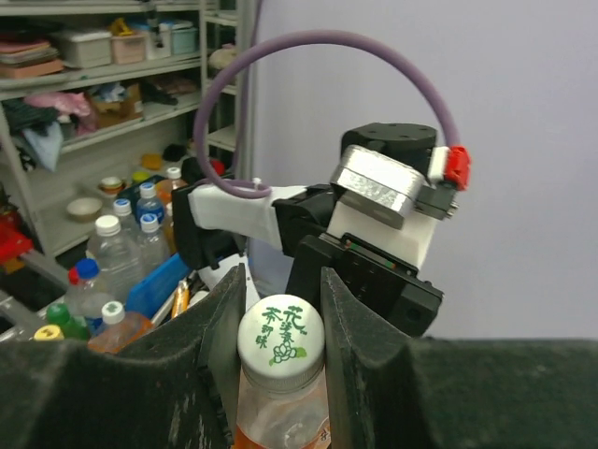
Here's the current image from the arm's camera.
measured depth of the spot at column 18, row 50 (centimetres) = 133.2
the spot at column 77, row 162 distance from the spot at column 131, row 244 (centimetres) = 150.5
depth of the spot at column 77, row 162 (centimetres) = 191.1
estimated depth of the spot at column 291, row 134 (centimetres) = 68.8
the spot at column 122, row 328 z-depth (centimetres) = 56.1
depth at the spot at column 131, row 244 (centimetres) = 72.4
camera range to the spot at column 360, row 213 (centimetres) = 20.4
